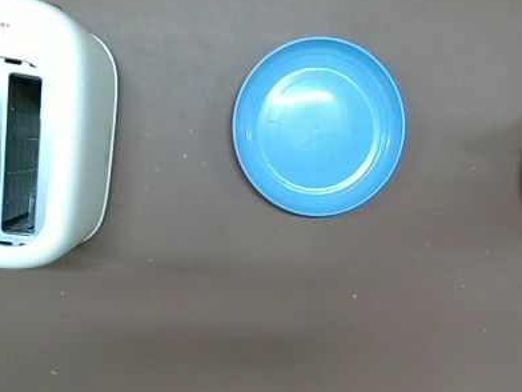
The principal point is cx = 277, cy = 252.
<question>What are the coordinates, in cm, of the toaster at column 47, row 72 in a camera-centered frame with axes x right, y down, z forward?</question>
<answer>(-18.4, -14.3, 40.8)</answer>
